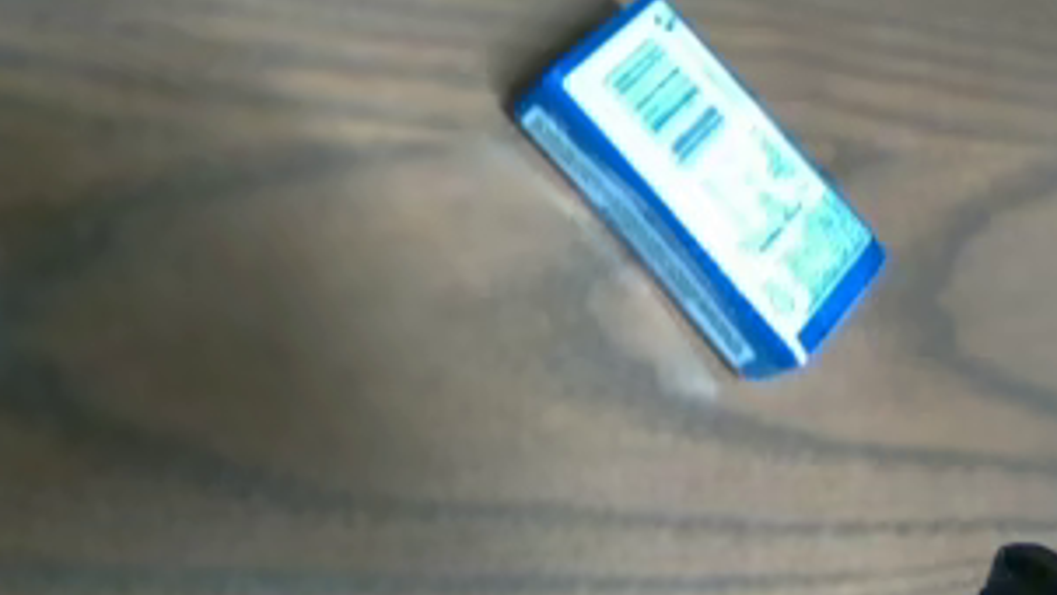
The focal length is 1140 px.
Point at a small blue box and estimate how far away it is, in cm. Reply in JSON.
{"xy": [635, 113], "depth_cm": 22.6}
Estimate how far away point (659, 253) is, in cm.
23.1
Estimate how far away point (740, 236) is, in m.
0.23
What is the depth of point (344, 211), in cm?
22.0
